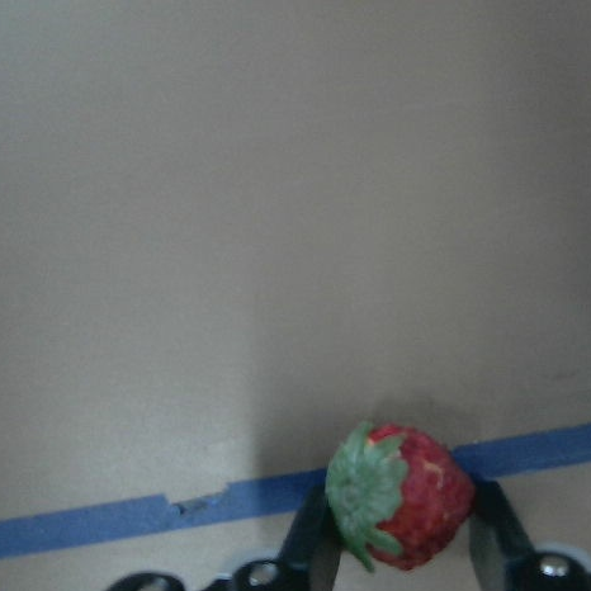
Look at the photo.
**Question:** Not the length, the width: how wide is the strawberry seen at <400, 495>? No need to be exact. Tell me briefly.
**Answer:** Around 32 mm, I'd say.

